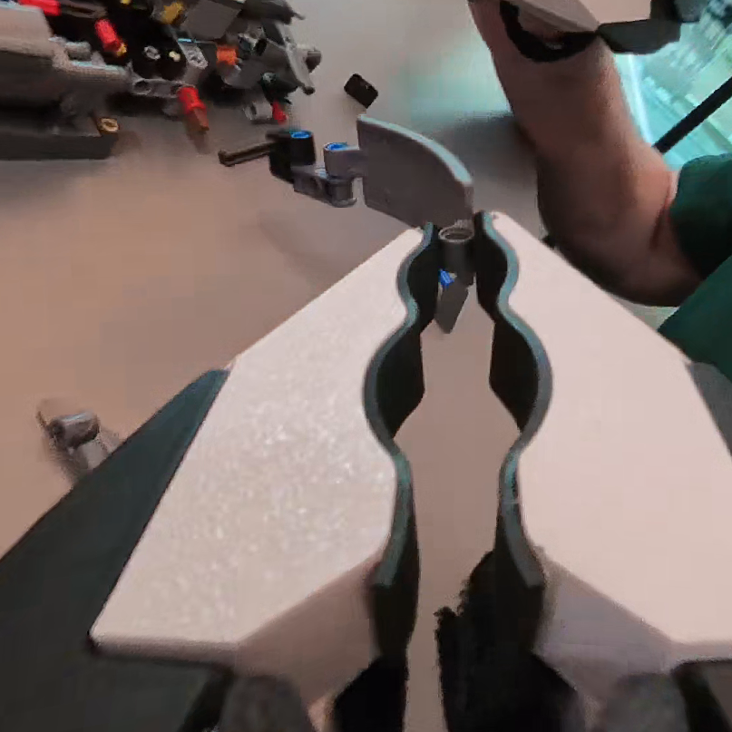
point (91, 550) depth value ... 7.7 cm
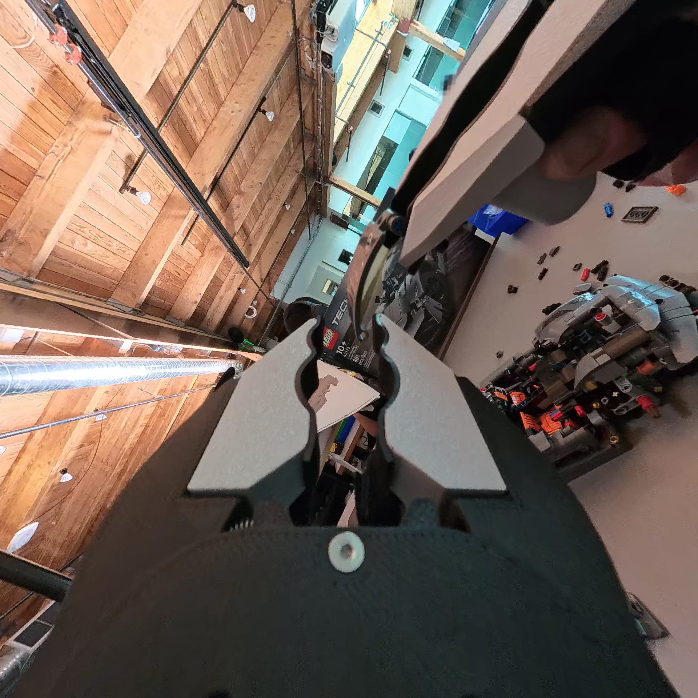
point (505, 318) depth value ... 45.2 cm
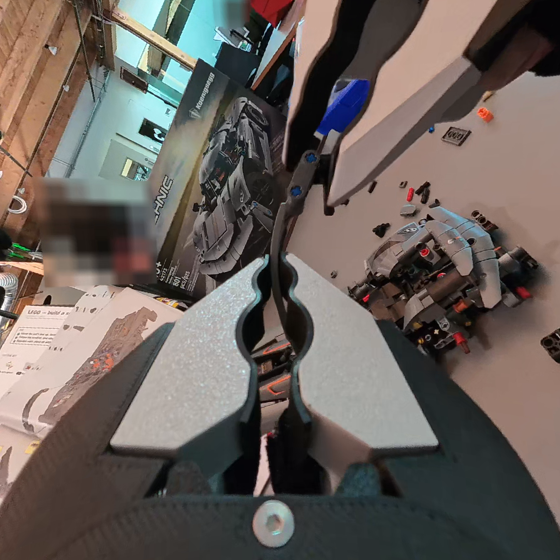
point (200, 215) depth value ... 59.6 cm
